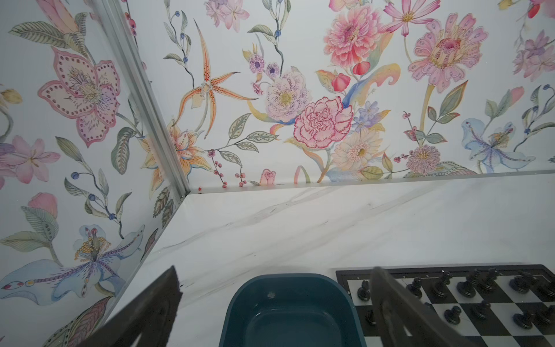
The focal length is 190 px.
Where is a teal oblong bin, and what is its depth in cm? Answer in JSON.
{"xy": [286, 310], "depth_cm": 30.1}
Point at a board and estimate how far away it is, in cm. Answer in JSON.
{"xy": [496, 331], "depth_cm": 24.4}
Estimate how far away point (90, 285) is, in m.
0.359
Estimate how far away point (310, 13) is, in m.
0.415
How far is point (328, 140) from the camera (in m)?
0.548
